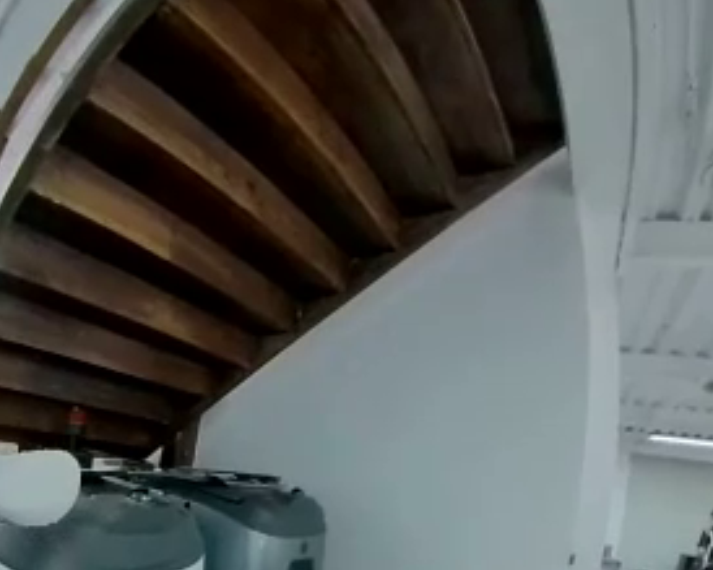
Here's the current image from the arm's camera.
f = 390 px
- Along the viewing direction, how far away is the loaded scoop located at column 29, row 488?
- 0.12 m from the camera.
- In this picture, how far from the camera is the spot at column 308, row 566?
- I'd estimate 1.03 m.
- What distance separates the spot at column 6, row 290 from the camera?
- I'd say 1.03 m.
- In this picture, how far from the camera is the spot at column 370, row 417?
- 1.47 m from the camera.
